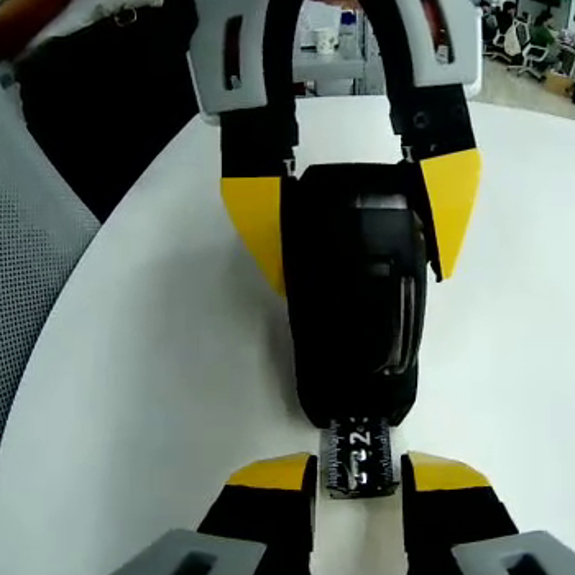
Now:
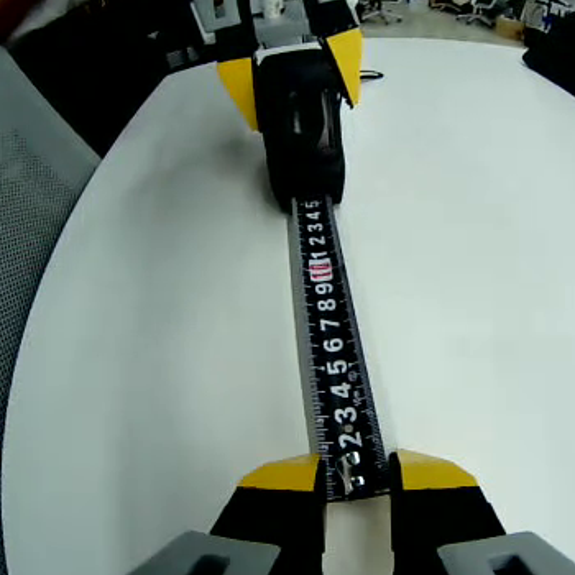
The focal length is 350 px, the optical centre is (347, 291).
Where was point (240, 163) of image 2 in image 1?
[260, 294]
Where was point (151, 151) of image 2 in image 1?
[154, 236]
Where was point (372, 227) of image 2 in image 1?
hidden
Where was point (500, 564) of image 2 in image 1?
on the gripper
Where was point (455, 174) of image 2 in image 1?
[545, 356]
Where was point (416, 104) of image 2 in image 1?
[495, 215]
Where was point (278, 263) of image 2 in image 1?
hidden
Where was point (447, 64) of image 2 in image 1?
[524, 148]
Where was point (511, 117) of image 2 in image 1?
out of view
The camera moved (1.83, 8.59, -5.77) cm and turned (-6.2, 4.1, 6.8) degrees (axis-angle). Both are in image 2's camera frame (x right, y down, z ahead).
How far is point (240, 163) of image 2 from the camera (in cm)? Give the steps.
Match in image 1: (260, 294)
Lens distortion: too large to triangulate
Depth ≈ 24.7 cm
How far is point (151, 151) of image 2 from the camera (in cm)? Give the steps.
Match in image 1: (154, 236)
Lens distortion: too large to triangulate
Depth ≈ 27.6 cm
